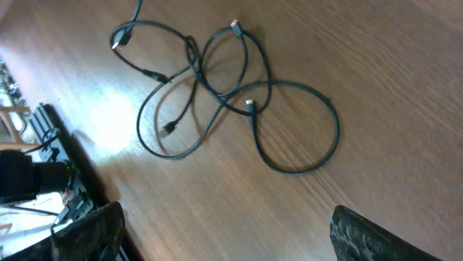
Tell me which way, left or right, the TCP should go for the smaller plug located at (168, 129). Left
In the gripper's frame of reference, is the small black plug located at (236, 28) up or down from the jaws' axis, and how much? 6.3 centimetres up
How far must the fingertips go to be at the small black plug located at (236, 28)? 34.0 centimetres
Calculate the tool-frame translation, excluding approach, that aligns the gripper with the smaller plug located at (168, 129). 11.5 centimetres left, 10.8 centimetres down
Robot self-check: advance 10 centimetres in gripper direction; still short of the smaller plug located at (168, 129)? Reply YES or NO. YES
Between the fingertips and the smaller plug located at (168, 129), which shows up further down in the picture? The fingertips
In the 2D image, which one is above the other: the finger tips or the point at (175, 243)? The finger tips
